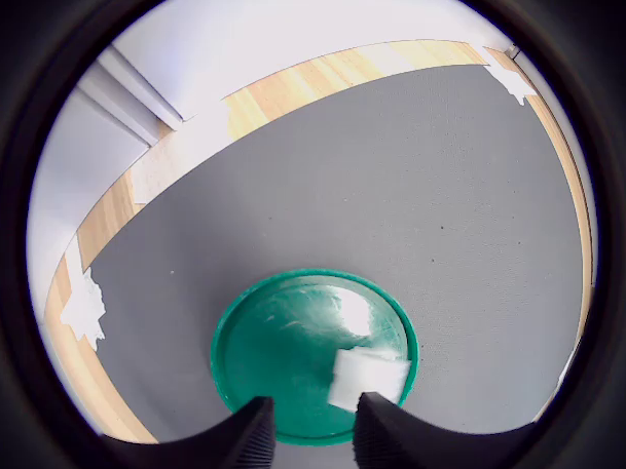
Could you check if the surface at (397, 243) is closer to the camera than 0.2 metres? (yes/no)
yes
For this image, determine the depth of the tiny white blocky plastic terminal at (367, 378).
0.101 metres
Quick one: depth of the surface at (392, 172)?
0.118 metres
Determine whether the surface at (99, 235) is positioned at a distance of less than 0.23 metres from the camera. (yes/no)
yes
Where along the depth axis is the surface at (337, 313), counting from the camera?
0.108 metres
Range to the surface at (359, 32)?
0.110 metres
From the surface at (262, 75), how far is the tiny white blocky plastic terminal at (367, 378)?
0.147 metres
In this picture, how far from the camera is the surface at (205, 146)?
0.120 metres
